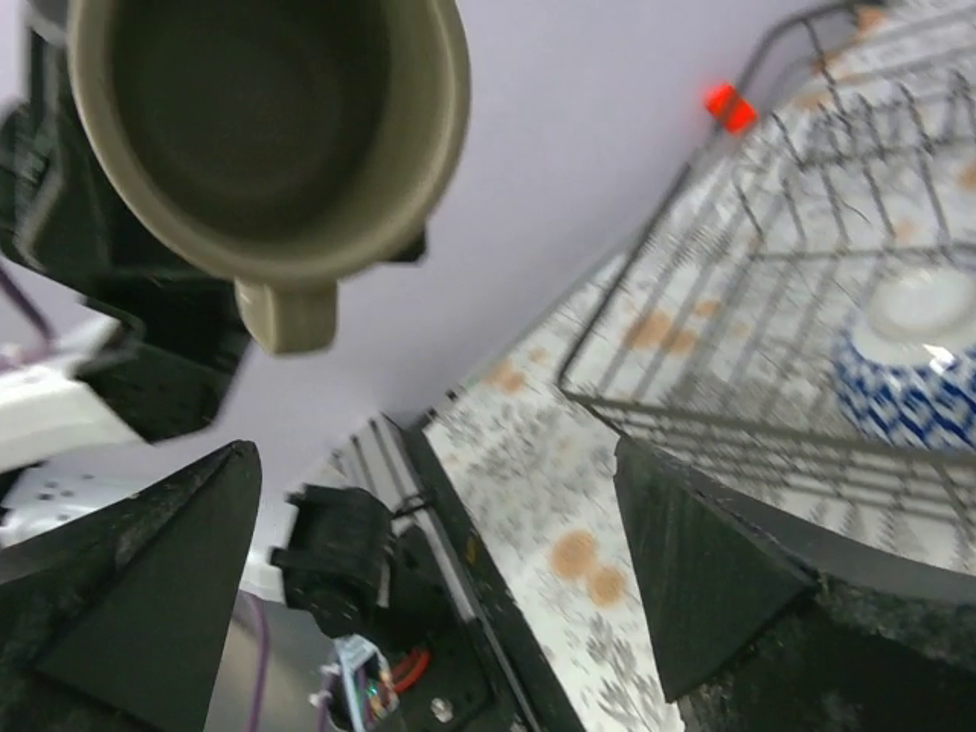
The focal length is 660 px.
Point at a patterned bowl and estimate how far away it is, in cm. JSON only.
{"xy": [947, 346], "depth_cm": 32.7}
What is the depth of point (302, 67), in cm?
14.2
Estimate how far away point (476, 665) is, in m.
0.465
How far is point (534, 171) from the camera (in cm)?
72.6
